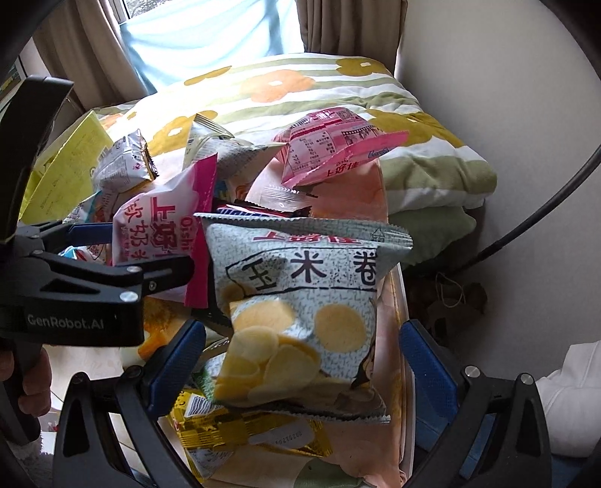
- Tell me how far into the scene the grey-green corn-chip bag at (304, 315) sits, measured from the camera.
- 0.078 meters or so.
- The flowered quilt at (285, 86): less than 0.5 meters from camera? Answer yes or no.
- no
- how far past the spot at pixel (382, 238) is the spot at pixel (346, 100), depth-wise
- 0.492 meters farther.
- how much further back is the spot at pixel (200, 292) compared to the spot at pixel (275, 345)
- Approximately 0.058 meters.
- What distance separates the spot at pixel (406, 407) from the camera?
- The spot at pixel (406, 407) sits about 0.121 meters away.
